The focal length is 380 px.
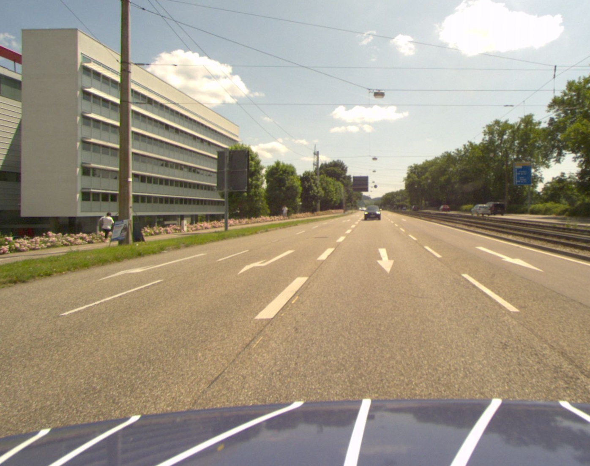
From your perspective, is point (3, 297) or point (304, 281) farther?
point (3, 297)

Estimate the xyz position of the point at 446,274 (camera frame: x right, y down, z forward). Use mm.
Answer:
(3611, 989, 8623)

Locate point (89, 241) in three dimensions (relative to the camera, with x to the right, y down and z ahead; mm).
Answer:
(-9478, 317, 20888)

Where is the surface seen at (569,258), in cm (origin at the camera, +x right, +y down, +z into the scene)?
(771, 74, 955)

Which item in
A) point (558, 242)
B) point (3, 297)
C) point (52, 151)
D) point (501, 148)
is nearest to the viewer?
point (3, 297)

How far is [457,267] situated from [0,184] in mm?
73991

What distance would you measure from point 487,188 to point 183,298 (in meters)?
76.2

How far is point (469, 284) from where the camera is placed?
7.34 metres

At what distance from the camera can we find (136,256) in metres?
14.7

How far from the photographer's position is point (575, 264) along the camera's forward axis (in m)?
9.03

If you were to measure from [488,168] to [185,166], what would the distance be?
60.4m

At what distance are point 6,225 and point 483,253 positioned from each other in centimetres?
7208

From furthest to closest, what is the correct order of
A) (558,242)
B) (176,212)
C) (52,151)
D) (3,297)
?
(176,212), (52,151), (558,242), (3,297)

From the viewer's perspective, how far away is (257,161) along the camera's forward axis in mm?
40766

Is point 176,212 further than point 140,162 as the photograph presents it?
Yes

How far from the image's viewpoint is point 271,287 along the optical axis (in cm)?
844

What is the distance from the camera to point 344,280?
877 cm

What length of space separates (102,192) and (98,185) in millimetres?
1217

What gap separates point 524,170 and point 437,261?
52.3 metres

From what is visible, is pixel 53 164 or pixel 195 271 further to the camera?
pixel 53 164

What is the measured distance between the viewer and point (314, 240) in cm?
1941

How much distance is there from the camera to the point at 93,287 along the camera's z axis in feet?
33.2

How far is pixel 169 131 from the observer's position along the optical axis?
76869 mm
